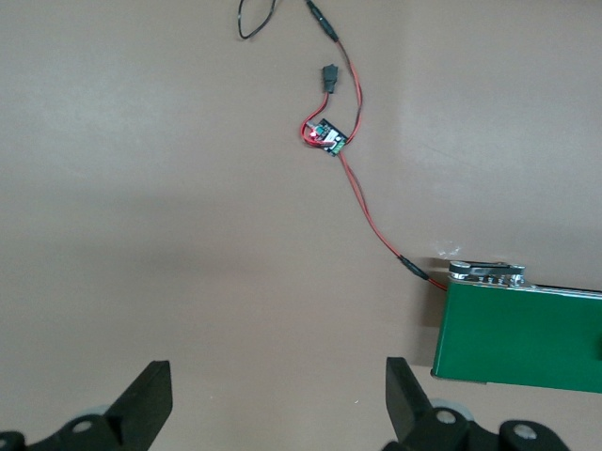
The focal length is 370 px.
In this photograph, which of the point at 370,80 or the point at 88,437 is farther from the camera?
the point at 370,80

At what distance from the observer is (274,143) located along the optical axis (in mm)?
554

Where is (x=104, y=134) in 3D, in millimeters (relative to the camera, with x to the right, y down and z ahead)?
(-305, -146, 555)

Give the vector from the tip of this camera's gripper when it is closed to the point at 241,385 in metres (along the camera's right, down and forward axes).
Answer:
(-0.098, 0.208, 0.462)

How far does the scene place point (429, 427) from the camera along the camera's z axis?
10.1 cm

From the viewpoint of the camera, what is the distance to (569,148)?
54.9 cm

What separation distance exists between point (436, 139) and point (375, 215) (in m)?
0.147

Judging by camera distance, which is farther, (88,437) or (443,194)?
(443,194)

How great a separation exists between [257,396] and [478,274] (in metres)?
0.416

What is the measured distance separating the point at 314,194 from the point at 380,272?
165 millimetres

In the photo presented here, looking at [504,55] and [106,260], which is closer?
[504,55]

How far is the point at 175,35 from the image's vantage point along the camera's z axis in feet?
1.733

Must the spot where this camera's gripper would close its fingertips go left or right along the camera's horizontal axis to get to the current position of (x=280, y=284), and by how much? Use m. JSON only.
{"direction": "left", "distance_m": 0.027}

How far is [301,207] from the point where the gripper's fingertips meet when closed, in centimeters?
41.9

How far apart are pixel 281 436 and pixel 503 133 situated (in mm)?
624

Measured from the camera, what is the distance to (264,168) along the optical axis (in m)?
0.562

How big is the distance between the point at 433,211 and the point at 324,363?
12.13 inches

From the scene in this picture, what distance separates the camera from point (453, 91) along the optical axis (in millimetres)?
537

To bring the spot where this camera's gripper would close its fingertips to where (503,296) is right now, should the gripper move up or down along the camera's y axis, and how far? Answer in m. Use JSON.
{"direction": "down", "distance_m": 0.034}

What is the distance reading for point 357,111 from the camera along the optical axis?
54.4 cm

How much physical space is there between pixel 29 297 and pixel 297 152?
50.5 centimetres

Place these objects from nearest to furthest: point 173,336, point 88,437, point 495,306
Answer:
1. point 88,437
2. point 495,306
3. point 173,336

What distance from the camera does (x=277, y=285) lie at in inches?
23.40

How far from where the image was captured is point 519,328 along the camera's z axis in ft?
1.735

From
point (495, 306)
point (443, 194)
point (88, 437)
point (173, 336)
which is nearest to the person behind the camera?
point (88, 437)

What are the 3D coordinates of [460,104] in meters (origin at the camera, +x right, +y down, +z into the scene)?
(0.233, -0.187, 0.541)

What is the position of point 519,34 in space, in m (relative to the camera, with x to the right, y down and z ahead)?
(0.312, -0.283, 0.522)
